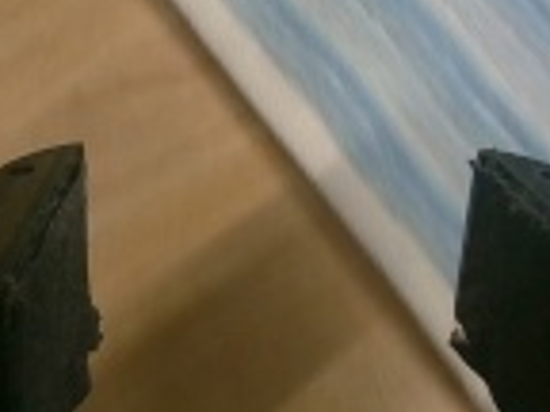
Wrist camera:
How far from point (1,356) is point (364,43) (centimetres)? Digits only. 9.0
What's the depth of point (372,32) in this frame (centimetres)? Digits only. 14.2
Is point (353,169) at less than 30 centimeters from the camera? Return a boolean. true
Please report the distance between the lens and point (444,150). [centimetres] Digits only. 13.9
